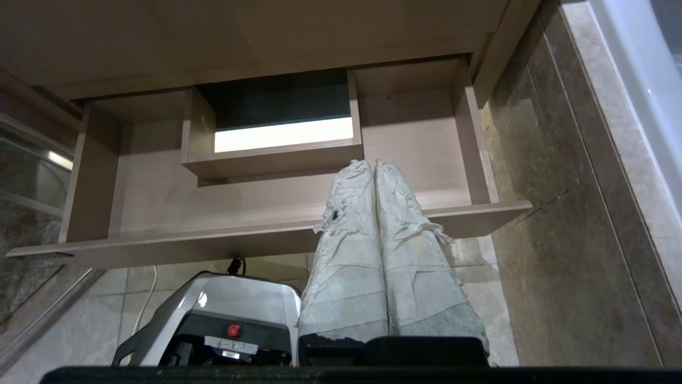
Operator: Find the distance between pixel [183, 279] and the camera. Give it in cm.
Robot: approx. 106.2 cm
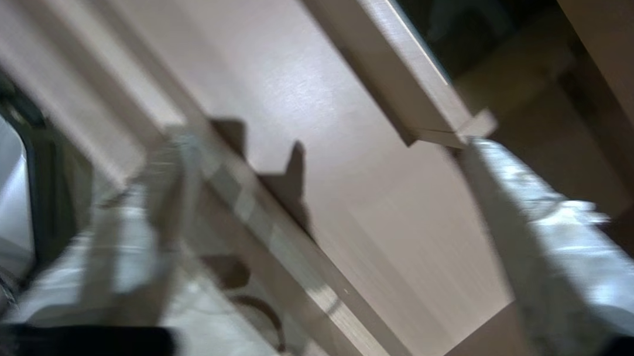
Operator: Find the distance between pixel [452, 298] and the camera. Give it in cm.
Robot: approx. 45.7 cm
